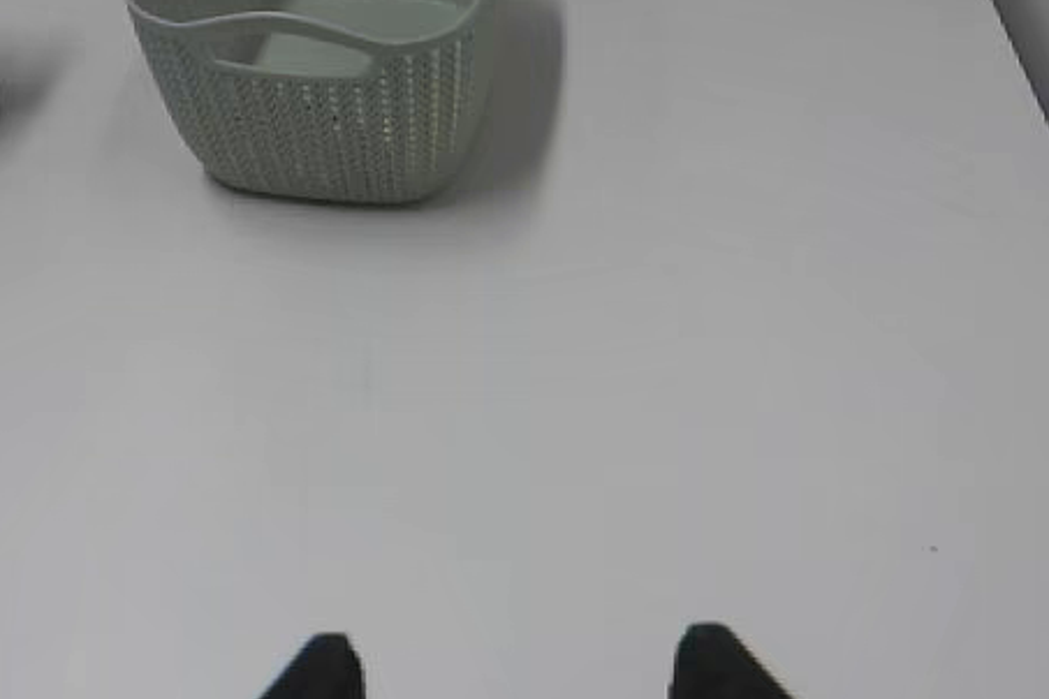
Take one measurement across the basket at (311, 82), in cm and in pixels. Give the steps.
Real span ≈ 13.5 cm
Edge pixels: (158, 85), (487, 85)
Span in pixels = 487 − 158 = 329 px
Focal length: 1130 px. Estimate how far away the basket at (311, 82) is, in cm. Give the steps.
Distance = focal length × real span / span in pixels = 1130 × 13.5 / 329 = 46.4 cm
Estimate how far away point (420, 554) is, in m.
0.400
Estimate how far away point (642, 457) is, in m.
0.430
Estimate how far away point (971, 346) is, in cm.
46.9
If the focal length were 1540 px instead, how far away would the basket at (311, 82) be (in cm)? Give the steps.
Distance = focal length × real span / span in pixels = 1540 × 13.5 / 329 = 63.2 cm
